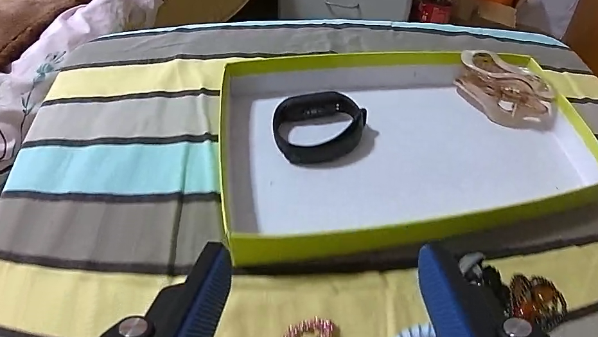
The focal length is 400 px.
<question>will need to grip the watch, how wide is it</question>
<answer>6.6 cm.</answer>
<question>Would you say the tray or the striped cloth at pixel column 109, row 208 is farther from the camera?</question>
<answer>The tray.</answer>
